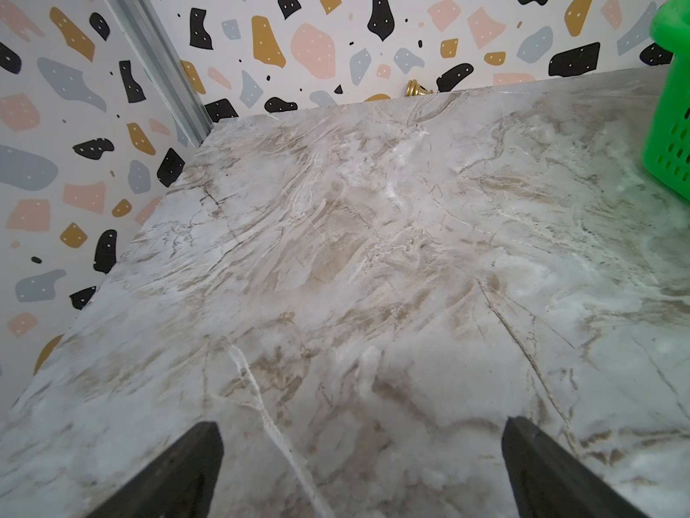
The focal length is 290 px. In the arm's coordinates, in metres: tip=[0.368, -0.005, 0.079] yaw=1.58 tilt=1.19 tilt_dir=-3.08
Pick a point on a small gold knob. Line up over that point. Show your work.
Small gold knob: at (418, 86)
Spot straight below the gripper: (380, 466)
Error right in the image ≈ 0.067 m
Error up in the image ≈ 0.400 m
Image right, in the arm's axes = (cos(yaw), sin(yaw)) = (cos(1.58), sin(1.58)) = (-0.009, 1.000)
Image up, in the arm's axes = (-sin(yaw), cos(yaw)) = (-1.000, -0.009)
Move = error right * image right + error up * image up = 0.067 * (-0.009, 1.000) + 0.400 * (-1.000, -0.009) = (-0.401, 0.063) m
Goal = tip + move = (0.368, -0.005) + (-0.401, 0.063) = (-0.033, 0.058) m
Distance to move = sqrt((-0.401)^2 + 0.063^2) = 0.406 m
Lined up before the move (within 0.02 m)? 0.406 >= 0.02, so no
